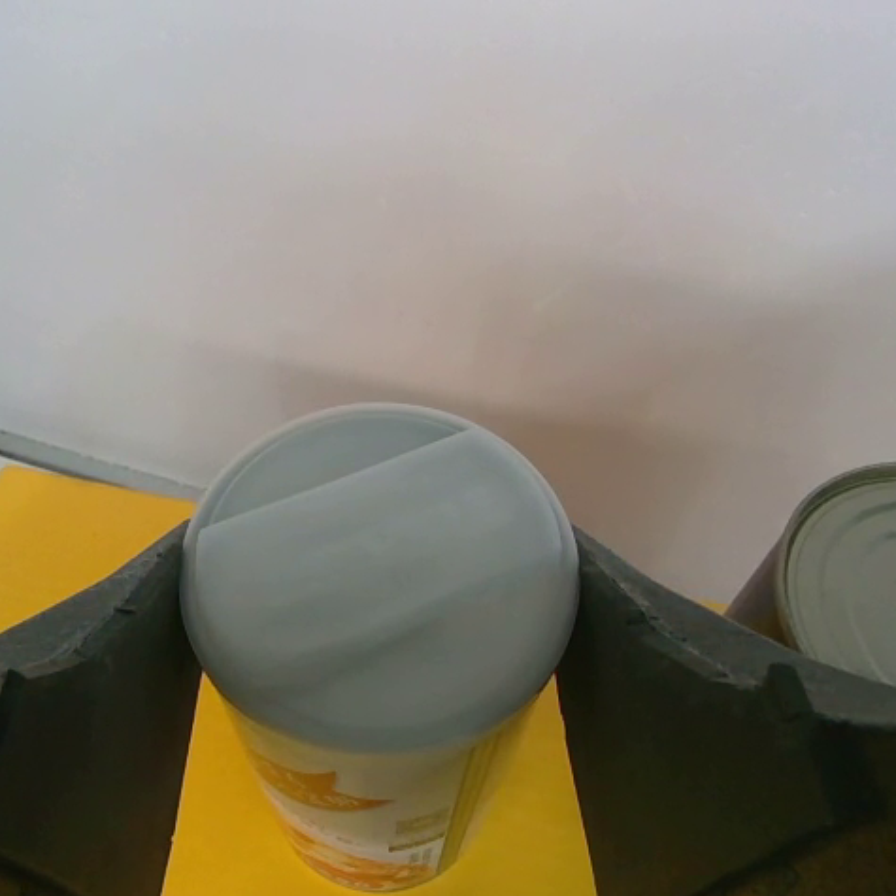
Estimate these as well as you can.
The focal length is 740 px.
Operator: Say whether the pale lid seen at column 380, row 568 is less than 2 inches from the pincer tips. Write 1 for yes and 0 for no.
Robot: 1
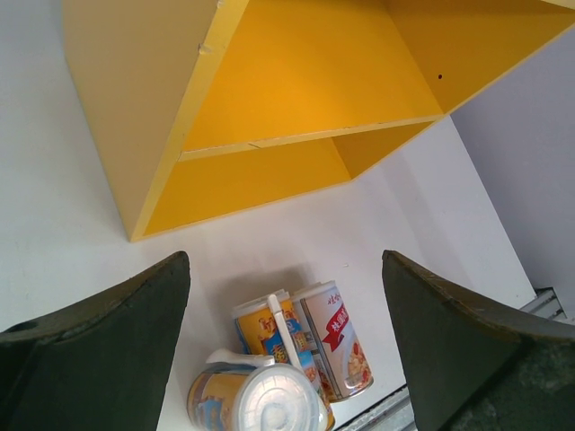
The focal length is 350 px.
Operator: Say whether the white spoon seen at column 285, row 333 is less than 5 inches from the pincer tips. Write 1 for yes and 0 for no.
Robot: 0
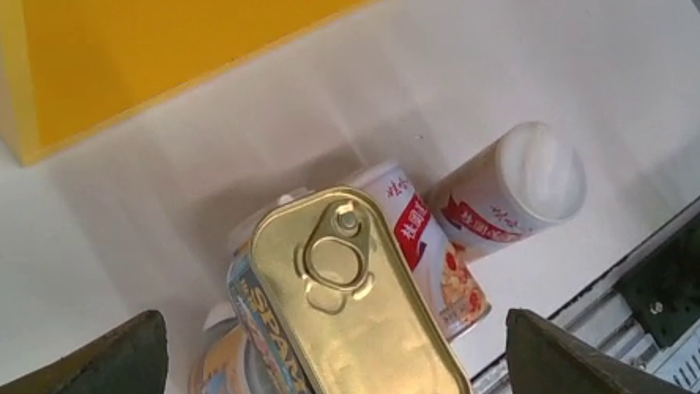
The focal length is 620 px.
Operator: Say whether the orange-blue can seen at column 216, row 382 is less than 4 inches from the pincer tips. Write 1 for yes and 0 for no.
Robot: 0
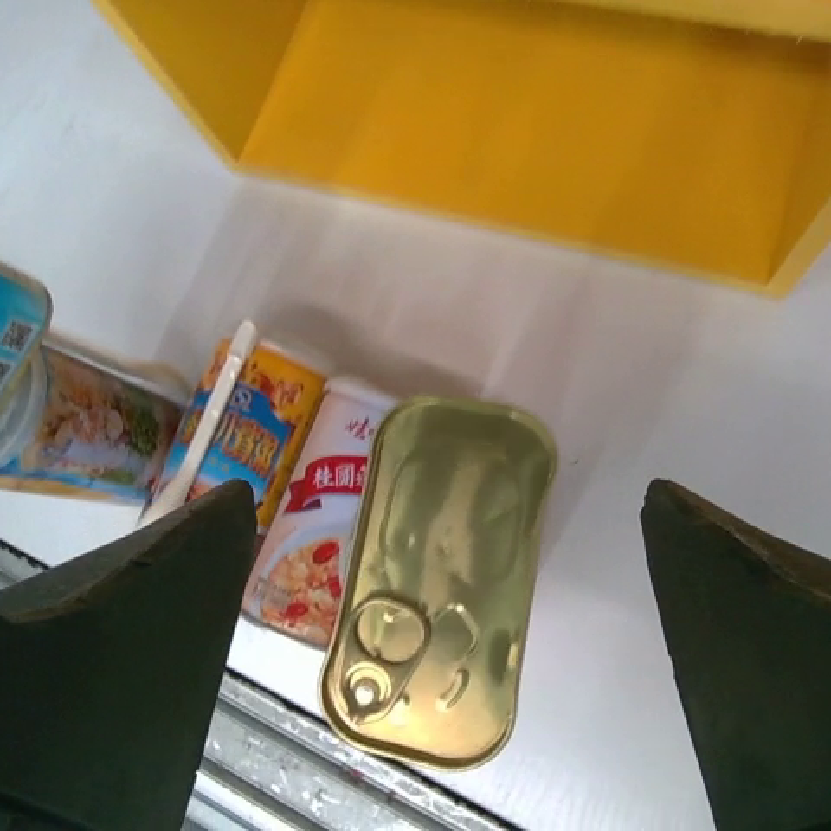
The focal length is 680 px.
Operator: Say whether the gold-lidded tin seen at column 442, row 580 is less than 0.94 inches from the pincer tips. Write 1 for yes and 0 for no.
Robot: 0
